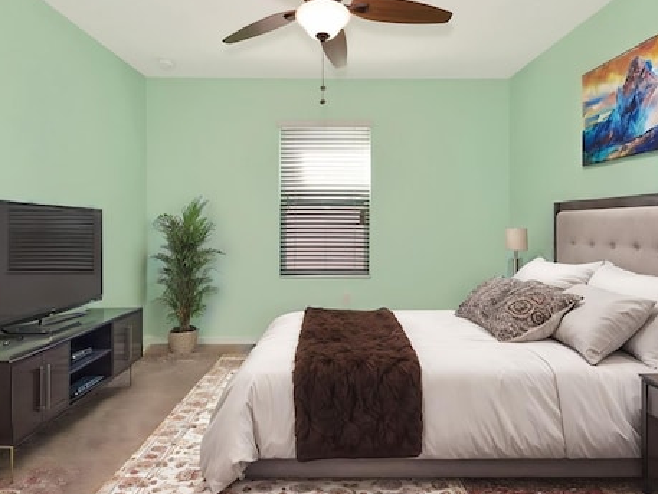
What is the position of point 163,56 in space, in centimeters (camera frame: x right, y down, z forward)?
(-146, -167, 426)

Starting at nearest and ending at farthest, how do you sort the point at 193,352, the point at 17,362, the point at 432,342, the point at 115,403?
the point at 17,362
the point at 432,342
the point at 115,403
the point at 193,352

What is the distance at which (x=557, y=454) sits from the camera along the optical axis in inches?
87.5

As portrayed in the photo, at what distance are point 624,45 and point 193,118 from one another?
3.69 metres

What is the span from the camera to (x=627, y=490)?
2282mm

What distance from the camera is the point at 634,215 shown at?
2.88m

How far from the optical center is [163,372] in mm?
4079

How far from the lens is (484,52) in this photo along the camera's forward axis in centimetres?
417

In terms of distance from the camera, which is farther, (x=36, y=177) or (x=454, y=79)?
(x=454, y=79)

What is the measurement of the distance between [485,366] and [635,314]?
78 cm

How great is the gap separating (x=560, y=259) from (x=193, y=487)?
2958 mm

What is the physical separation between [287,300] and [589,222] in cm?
284

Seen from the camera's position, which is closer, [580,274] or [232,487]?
[232,487]

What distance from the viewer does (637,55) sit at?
2.94m

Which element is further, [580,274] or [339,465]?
[580,274]

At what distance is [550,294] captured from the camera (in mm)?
2758

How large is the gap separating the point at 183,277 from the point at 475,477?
3.18 meters

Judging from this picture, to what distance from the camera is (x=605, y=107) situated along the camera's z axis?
3.27 metres

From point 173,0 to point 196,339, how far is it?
9.88ft

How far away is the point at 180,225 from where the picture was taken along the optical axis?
4.64 metres

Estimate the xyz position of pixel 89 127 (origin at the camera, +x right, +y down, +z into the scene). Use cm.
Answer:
(-188, -94, 380)

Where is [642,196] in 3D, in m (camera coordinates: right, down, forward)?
(1.82, -0.29, 2.86)

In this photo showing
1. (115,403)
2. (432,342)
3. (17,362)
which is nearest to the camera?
(17,362)
